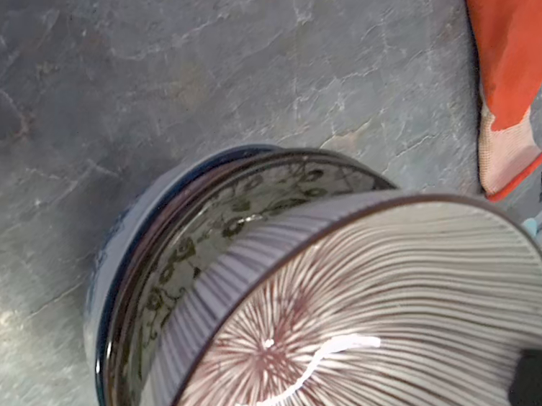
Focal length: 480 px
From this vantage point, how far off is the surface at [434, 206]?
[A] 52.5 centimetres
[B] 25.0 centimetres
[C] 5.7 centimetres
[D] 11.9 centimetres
[D] 11.9 centimetres
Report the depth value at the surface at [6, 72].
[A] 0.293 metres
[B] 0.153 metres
[B] 0.153 metres
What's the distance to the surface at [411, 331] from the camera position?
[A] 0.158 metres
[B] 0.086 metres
[A] 0.158 metres
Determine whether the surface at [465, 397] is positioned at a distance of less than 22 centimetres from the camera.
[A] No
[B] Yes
[B] Yes
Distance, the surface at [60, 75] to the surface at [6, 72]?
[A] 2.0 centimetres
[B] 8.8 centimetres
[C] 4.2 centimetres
[A] 2.0 centimetres
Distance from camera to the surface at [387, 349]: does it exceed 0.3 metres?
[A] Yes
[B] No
[B] No
